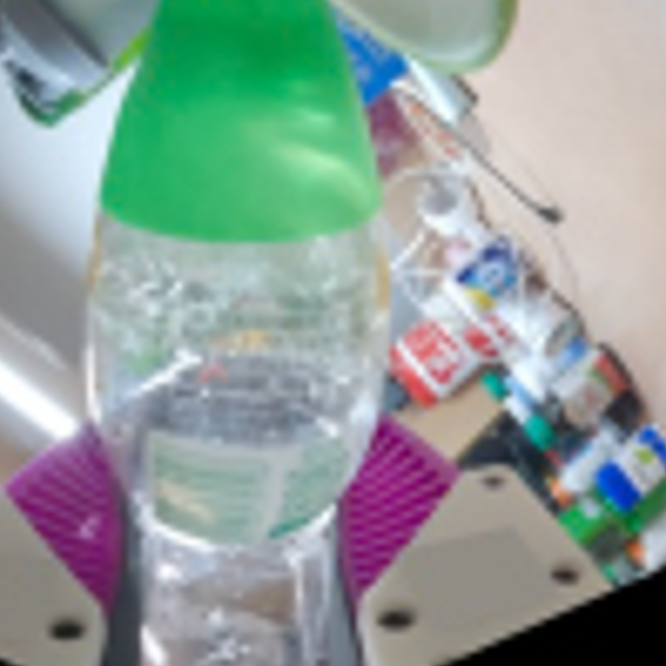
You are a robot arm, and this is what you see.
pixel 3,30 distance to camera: 26.7 cm
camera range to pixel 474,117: 39.1 cm
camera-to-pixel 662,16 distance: 15.4 cm
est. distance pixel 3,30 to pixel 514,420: 67.6 cm
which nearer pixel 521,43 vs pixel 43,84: pixel 521,43
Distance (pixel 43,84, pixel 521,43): 28.7 cm
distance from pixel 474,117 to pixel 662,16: 24.4 cm
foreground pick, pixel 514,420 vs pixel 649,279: pixel 649,279
